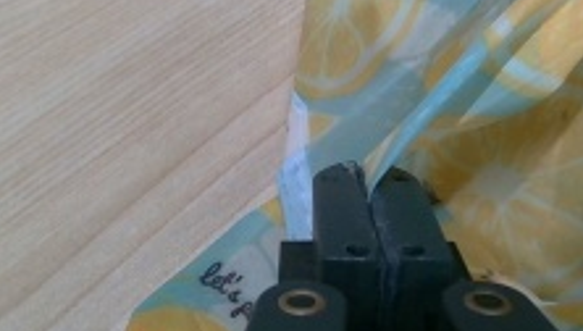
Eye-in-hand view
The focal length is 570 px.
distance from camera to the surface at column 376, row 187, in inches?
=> 4.0 in
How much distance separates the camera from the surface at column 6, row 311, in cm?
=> 14.0 cm
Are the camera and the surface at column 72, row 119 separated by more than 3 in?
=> yes
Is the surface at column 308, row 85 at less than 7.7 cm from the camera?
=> no
